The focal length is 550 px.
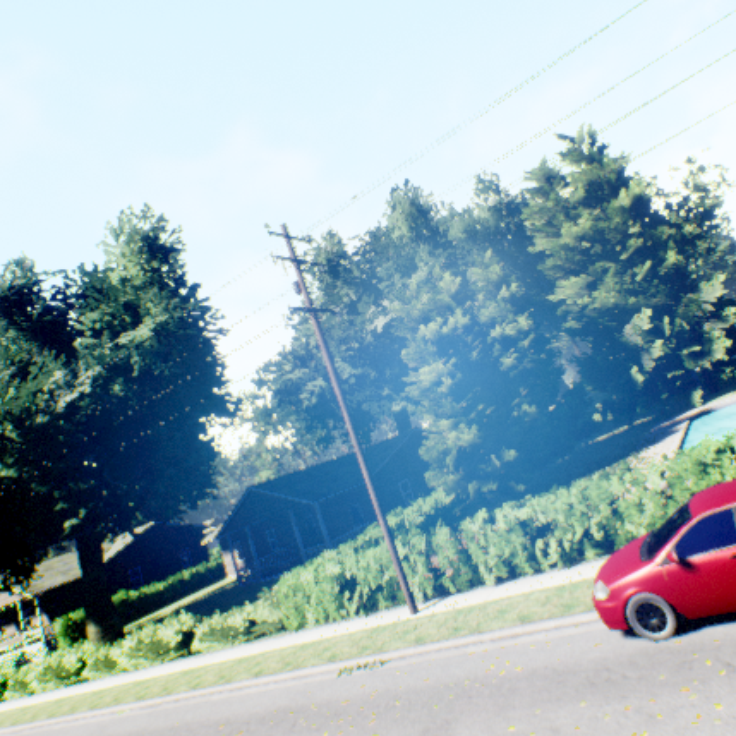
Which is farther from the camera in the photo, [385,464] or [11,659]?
[11,659]

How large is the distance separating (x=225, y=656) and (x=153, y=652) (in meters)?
5.30

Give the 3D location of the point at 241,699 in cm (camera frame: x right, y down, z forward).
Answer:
(-303, 800, 1466)

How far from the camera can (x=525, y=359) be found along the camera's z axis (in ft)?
130

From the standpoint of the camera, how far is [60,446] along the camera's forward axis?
26474 millimetres

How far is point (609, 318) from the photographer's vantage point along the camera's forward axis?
139 feet

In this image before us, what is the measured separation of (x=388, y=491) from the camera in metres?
37.4

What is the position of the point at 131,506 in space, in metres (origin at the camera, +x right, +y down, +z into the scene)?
(-12.78, 7.37, 32.02)

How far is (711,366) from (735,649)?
125ft

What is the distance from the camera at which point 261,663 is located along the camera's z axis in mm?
16785

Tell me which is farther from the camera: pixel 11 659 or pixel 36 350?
pixel 11 659

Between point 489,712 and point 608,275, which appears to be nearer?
point 489,712

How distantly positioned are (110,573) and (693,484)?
4850 centimetres

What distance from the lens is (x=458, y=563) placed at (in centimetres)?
1666

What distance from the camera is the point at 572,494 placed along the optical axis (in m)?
13.9

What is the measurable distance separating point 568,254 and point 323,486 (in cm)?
2658

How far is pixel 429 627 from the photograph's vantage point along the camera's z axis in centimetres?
1368

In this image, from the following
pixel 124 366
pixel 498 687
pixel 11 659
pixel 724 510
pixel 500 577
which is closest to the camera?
pixel 724 510

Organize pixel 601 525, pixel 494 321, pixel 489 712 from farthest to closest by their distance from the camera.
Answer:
pixel 494 321 > pixel 601 525 > pixel 489 712

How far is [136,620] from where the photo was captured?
45371 mm

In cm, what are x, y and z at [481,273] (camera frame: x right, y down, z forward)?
(876, -734, 4098)

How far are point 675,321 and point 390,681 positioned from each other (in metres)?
36.4

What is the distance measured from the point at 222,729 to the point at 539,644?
7.27 metres
